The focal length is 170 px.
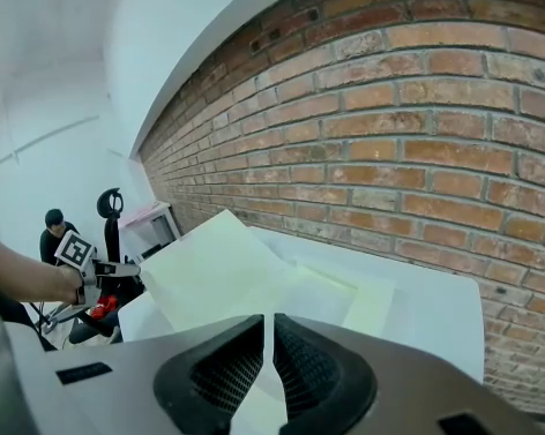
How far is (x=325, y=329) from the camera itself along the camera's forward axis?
82 millimetres

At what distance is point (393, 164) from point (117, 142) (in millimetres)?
2789

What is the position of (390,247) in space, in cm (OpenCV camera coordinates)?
(31.6, 7.6, 41.3)

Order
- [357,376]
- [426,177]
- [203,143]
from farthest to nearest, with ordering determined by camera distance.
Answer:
[203,143] → [426,177] → [357,376]

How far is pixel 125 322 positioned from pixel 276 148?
69.6 centimetres

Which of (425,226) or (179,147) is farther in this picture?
(179,147)

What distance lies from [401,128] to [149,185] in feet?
8.910

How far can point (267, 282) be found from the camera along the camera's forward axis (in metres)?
0.437

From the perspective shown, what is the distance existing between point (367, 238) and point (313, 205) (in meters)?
0.186

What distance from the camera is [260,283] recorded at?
1.409 ft

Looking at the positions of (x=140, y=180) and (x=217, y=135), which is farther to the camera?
(x=140, y=180)

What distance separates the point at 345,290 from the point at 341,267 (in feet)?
0.274

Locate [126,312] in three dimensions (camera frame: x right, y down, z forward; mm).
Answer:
(-448, 283, 394)

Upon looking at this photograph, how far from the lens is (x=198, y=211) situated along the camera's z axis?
1216 mm

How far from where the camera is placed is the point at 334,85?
0.350 meters

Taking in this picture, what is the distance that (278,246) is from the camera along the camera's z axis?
59.8cm

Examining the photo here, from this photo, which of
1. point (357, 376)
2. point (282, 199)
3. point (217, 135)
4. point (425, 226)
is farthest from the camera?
point (217, 135)

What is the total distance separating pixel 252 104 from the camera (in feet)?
1.714

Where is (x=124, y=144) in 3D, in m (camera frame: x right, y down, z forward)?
(-1.787, -0.920, 1.673)

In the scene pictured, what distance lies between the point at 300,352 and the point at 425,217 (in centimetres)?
42.8

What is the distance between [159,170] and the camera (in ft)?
4.930

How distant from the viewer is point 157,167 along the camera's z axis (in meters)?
1.537

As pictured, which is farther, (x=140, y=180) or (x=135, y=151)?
(x=140, y=180)
